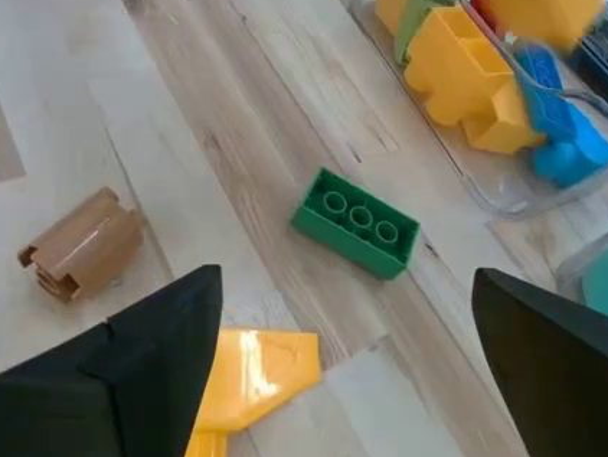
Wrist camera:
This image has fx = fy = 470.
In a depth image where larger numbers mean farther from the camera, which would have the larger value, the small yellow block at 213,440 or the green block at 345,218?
The green block

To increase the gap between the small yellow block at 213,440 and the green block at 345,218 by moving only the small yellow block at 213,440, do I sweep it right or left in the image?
Left

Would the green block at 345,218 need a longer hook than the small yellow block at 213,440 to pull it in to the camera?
Yes

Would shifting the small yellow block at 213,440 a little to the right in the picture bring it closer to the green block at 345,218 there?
Yes

